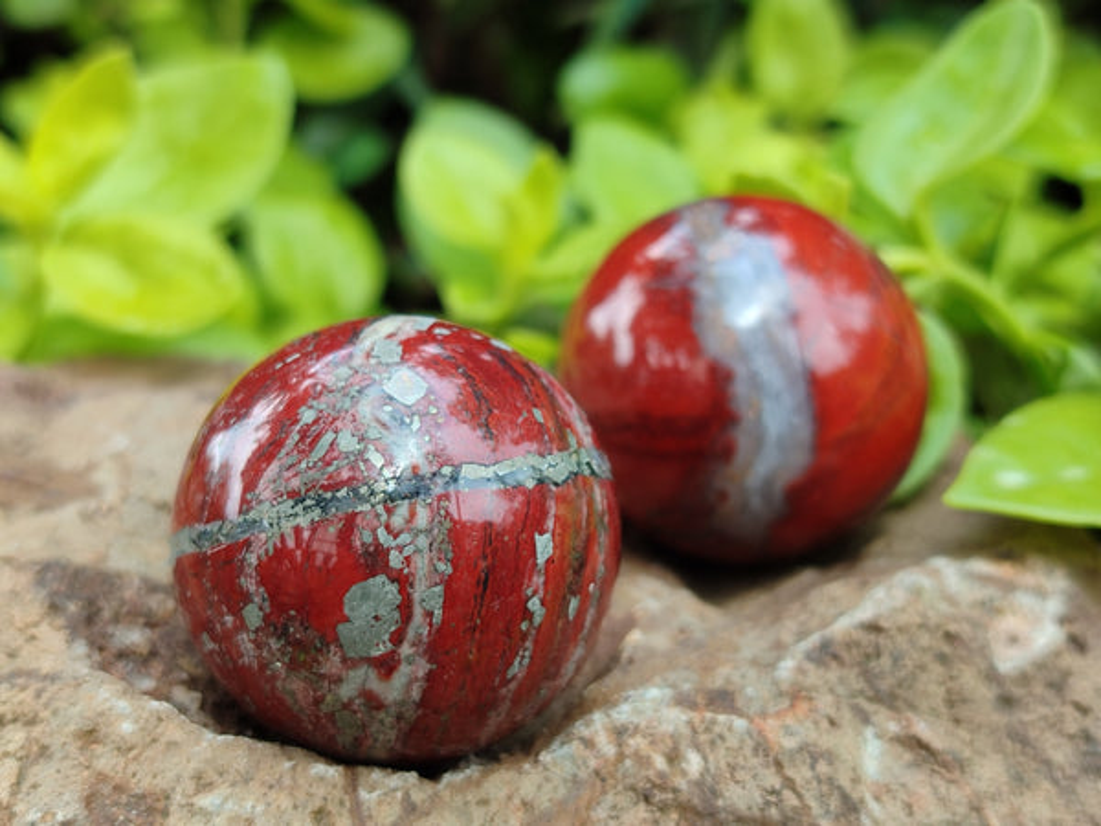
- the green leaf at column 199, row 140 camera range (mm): 265
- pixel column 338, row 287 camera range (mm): 283
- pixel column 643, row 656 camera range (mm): 208
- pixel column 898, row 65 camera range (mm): 309
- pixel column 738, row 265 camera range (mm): 212
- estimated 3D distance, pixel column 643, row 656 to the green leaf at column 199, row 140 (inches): 4.3
